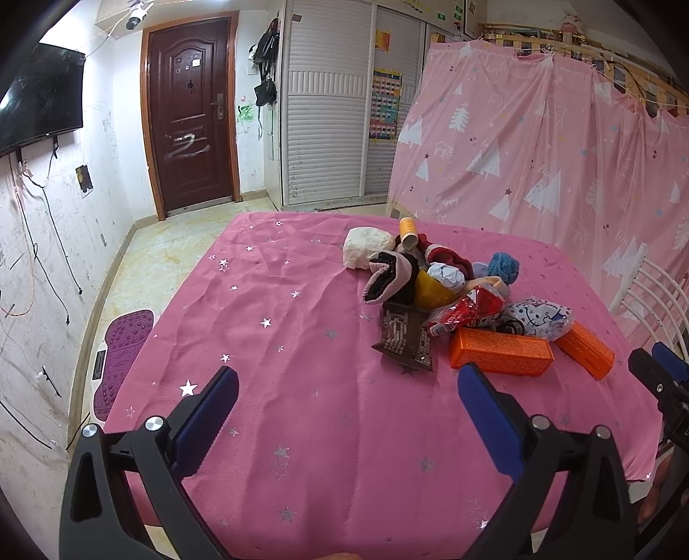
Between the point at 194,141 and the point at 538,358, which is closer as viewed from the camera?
the point at 538,358

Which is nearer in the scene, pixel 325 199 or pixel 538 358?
pixel 538 358

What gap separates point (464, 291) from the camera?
213 mm

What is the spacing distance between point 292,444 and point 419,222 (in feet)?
1.145

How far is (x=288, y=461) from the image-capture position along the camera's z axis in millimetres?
130

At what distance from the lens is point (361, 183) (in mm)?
2288

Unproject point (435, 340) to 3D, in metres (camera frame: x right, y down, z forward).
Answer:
(0.073, 0.039, 0.208)

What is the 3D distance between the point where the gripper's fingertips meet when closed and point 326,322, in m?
0.090

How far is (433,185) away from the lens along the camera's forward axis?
147.3cm

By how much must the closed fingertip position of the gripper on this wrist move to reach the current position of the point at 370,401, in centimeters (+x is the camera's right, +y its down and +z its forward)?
(1.7, 3.7, 3.4)

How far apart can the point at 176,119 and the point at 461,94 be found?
2.341 metres

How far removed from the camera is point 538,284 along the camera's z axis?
0.951 feet

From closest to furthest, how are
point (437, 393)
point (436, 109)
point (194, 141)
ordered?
point (437, 393) → point (436, 109) → point (194, 141)

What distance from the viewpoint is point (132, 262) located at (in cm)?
154.0

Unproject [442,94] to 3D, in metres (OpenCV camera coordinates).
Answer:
(0.598, -1.235, 1.222)

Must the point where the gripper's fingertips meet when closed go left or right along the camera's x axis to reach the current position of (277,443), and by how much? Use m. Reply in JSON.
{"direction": "left", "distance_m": 0.041}

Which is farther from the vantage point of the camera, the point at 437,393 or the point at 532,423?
the point at 437,393

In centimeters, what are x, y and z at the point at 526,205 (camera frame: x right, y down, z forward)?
(87.8, -43.0, 101.9)

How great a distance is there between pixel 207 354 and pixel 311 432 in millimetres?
102

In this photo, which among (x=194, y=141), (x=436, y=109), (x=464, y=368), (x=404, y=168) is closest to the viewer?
(x=464, y=368)

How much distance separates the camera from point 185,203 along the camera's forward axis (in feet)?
7.146

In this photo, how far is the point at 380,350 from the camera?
0.603ft

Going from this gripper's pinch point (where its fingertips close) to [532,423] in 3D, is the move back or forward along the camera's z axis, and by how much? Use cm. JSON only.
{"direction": "back", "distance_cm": 7.0}

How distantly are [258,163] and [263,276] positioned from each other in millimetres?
2498

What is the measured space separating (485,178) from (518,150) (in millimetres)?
261

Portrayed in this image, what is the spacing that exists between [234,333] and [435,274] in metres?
0.174

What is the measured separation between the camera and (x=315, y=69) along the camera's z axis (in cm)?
144.8
